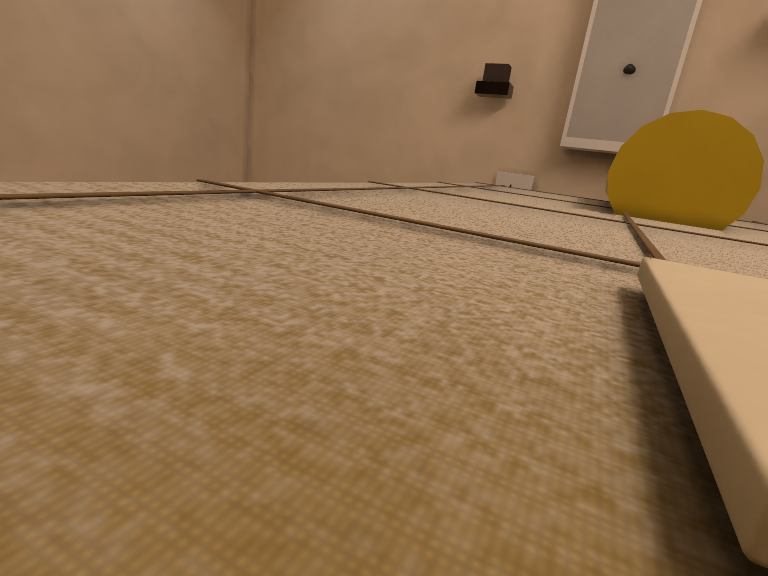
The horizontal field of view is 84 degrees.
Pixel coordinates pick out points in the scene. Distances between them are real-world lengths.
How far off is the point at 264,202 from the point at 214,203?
65mm

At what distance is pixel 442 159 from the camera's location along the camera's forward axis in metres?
2.925

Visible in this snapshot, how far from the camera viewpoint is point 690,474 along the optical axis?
11.1 cm

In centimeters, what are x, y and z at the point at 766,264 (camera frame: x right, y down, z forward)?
(46.6, -2.9, 51.9)

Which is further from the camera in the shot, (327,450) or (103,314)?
(103,314)

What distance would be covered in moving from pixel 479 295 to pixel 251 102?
380.8 cm

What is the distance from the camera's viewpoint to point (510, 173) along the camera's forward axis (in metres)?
2.706

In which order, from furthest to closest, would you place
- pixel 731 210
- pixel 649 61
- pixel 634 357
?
1. pixel 649 61
2. pixel 731 210
3. pixel 634 357

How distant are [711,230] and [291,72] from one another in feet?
10.385

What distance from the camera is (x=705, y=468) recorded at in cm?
11.4

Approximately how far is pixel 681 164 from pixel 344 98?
8.638 feet

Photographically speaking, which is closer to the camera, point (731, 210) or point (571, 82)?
point (731, 210)

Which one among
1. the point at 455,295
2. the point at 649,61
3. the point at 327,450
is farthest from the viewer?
the point at 649,61

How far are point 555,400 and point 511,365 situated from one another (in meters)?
0.024

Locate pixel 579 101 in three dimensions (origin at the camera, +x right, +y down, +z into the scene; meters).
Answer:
(1.069, -1.019, 2.332)

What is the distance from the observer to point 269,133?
3.516 metres

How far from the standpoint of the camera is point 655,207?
3.331 feet

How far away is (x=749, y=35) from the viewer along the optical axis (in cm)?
211.4

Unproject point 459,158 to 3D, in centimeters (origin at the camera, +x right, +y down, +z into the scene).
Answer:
(50.8, -87.2, 287.3)

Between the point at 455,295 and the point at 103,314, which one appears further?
the point at 455,295

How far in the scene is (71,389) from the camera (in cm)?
11.3

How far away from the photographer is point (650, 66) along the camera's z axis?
7.094 ft

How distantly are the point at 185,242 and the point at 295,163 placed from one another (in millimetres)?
3390
